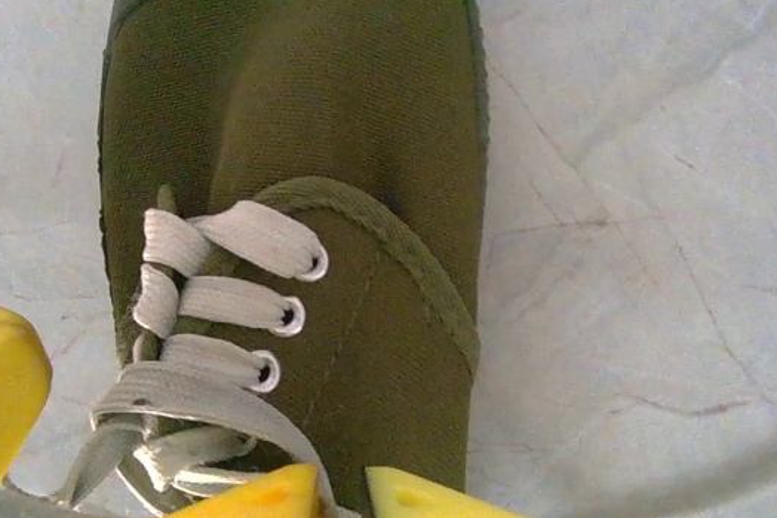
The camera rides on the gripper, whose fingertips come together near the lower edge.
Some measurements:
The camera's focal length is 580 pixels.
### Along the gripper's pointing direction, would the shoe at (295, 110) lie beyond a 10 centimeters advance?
no

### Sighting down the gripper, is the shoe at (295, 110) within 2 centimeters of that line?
no

